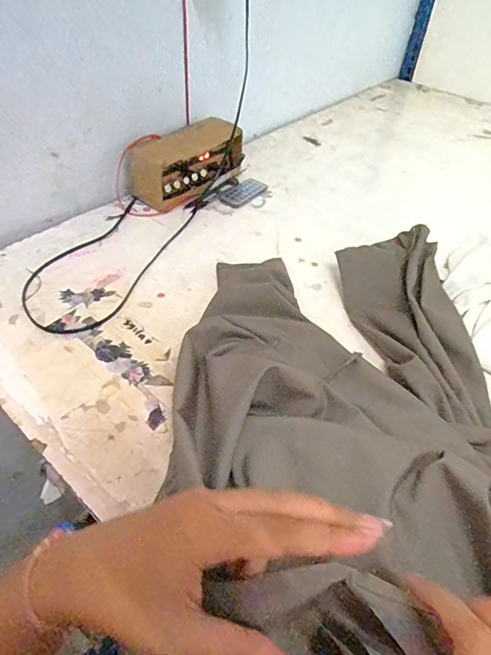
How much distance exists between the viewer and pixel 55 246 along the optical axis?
0.570m

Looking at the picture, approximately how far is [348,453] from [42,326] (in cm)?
35.2

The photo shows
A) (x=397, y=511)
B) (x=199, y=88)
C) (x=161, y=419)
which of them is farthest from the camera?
(x=199, y=88)

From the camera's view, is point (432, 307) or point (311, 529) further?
point (432, 307)

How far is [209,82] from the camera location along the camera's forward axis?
677 millimetres

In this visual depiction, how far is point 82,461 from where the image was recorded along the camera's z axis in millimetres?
372

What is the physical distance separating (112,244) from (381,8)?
0.784m

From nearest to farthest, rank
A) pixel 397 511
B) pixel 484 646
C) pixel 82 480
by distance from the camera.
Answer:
1. pixel 484 646
2. pixel 397 511
3. pixel 82 480

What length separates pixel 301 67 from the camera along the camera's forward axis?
81.1 centimetres

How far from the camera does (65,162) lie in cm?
57.6

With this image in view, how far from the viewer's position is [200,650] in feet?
0.673

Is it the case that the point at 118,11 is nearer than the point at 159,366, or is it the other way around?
the point at 159,366

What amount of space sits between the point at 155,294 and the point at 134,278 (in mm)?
37

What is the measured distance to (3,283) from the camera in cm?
50.4

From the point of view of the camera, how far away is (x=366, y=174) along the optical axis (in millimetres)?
749

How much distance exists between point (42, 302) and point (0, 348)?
72 millimetres

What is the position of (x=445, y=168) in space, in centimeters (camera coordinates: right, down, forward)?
(35.3, -28.1, 75.4)

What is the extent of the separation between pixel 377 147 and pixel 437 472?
2.309 ft

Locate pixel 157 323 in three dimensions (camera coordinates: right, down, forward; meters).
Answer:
(-0.100, -0.005, 0.487)

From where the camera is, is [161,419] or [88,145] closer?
[161,419]

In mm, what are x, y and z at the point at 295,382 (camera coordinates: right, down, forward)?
(44, 48, 375)

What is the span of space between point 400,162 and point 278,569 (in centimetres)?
75.2

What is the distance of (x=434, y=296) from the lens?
489 millimetres
